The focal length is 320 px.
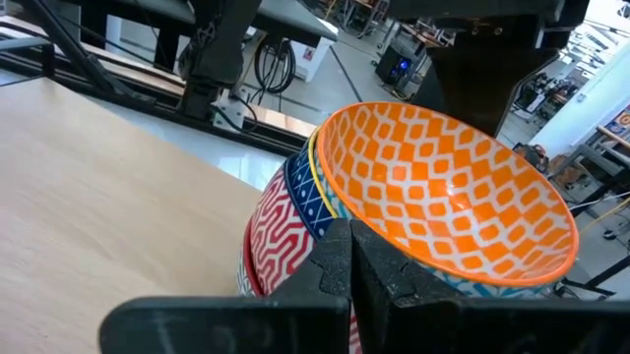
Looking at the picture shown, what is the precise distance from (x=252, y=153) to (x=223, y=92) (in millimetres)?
149

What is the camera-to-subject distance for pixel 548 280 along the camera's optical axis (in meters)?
0.115

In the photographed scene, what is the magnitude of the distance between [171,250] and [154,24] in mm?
841

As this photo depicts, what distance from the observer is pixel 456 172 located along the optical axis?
0.646ft

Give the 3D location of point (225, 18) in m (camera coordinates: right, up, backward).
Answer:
(-0.143, 0.242, -0.477)

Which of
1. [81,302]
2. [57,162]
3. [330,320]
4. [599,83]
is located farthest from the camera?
[599,83]

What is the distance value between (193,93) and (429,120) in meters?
0.512

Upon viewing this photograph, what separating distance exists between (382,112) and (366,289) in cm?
13.8

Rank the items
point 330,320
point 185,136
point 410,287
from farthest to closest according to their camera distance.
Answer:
point 185,136, point 410,287, point 330,320

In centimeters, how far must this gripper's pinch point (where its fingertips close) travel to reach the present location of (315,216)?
1.9

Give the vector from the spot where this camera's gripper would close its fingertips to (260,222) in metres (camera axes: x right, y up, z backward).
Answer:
(-0.038, -0.002, -0.039)

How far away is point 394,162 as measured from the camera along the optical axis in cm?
20.4

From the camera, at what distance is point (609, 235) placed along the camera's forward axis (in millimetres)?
3045

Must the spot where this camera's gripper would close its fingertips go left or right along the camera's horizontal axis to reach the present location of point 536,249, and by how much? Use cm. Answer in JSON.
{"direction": "right", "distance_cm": 9.3}

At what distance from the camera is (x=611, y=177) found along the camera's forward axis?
9.637 ft

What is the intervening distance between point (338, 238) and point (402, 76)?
4.193m

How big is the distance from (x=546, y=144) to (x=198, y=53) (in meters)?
4.217

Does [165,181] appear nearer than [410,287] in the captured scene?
No

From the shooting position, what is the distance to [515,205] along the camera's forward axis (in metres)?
0.172

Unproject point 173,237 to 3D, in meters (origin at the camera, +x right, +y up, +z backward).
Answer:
(-0.103, -0.042, -0.222)

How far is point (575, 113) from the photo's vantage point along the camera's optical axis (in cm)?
343.1

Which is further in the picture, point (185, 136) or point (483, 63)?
point (185, 136)

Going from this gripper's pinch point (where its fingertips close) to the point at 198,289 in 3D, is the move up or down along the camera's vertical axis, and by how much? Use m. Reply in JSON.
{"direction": "down", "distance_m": 0.052}

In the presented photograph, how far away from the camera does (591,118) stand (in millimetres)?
3325

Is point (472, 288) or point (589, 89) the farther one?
point (589, 89)

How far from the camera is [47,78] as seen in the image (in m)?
0.294

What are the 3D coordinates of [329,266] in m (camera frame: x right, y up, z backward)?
(0.002, -0.020, -0.070)
